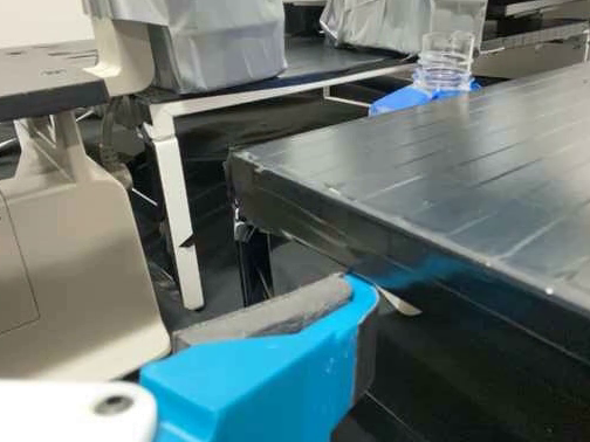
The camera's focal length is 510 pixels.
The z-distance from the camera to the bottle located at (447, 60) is 31.5 cm.
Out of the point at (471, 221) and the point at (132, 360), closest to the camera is the point at (471, 221).
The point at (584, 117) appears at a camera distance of 23.9 cm.
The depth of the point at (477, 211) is 15.3 cm.
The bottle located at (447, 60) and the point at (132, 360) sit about 27.5 cm from each other.
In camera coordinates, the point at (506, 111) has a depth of 25.5 cm.
